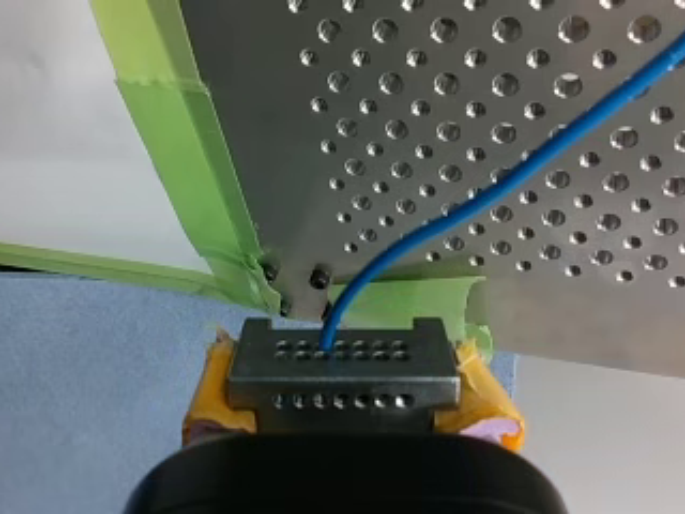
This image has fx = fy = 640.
The point at [127, 26]: less than 10cm from camera? Return a boolean.

False

What's the depth of the perforated table near [570, 290] in this frame? No need to be exact. It may not be in the frame, in which case answer 'n/a'.

Roughly 29cm

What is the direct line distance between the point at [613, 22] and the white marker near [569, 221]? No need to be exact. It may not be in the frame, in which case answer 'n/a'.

n/a

Work out how far the green tape near [185, 150] is from the camera's viewpoint. No need to be exact. It may not be in the frame, in which case answer 'n/a'.

Roughly 30cm

